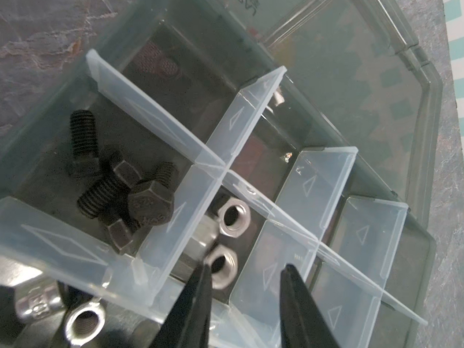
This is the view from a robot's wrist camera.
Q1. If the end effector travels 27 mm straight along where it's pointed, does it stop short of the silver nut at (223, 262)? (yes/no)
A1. yes

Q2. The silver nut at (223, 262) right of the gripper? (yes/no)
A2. no

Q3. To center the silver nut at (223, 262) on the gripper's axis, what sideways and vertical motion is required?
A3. left 13 mm, down 60 mm

